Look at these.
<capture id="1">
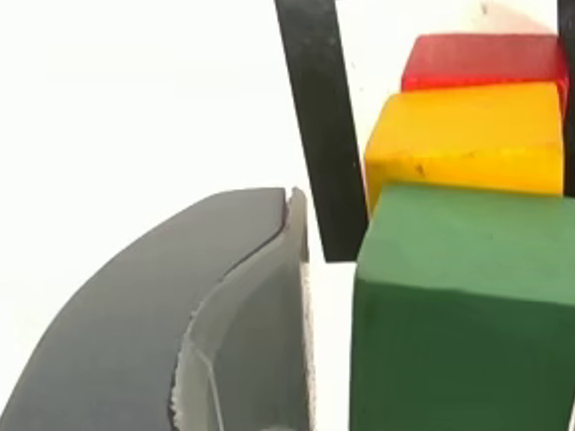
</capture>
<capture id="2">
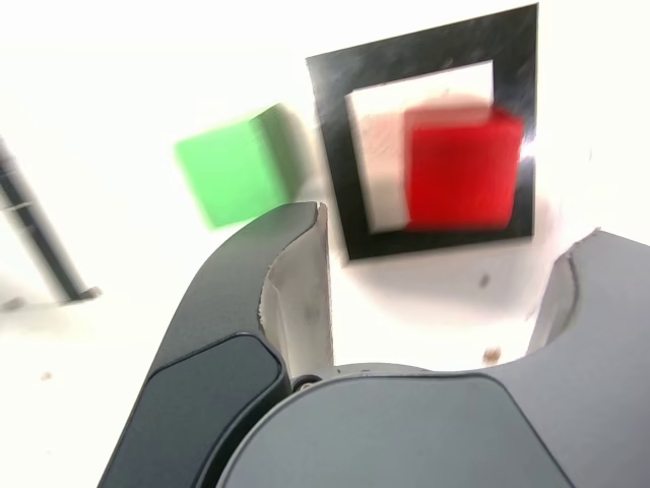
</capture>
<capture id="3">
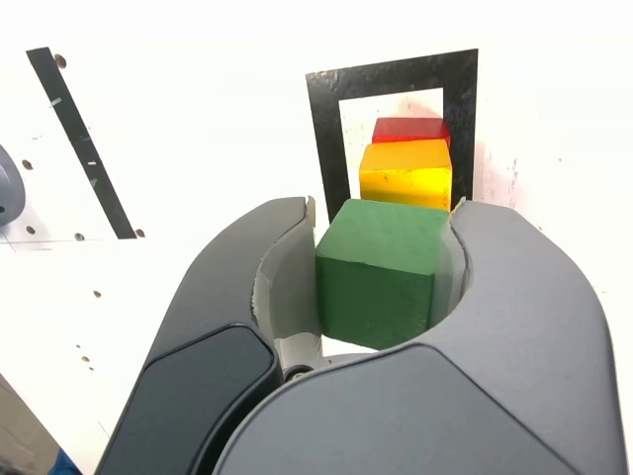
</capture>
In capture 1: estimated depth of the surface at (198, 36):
247mm
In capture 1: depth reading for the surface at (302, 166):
259mm
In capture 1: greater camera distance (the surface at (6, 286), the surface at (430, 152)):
The surface at (6, 286)
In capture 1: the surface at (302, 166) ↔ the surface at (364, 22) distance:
51mm
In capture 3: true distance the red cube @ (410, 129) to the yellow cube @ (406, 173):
58mm
